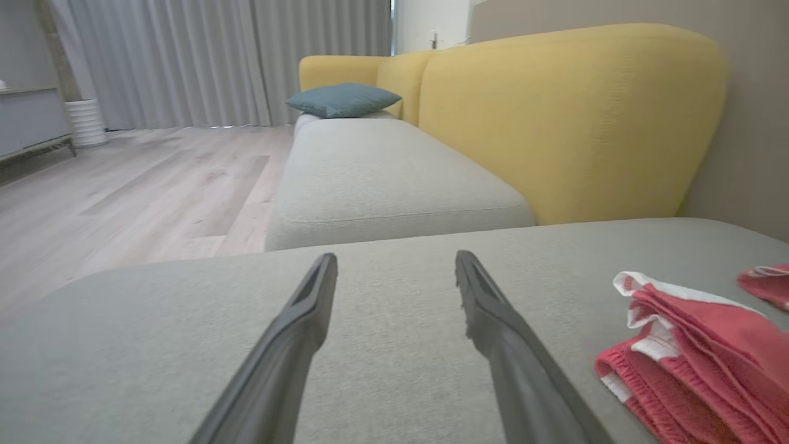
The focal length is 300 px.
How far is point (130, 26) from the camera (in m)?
2.715
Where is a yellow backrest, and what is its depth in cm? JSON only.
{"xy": [579, 108], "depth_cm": 56.0}
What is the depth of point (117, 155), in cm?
217.2
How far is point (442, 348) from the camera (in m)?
0.238
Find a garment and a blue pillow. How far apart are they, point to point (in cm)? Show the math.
Garment: pixel (697, 374), depth ≈ 15.5 cm
Blue pillow: pixel (343, 100), depth ≈ 152.3 cm
Difference across the image ≈ 87.1 cm
Depth difference = 152.3 - 15.5 = 136.8 cm
Distance = √(difference across the image² + depth difference²) = √(87.1² + 136.8²) = 162.2 cm
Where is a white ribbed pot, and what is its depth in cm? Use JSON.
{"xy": [83, 111], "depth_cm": 230.6}
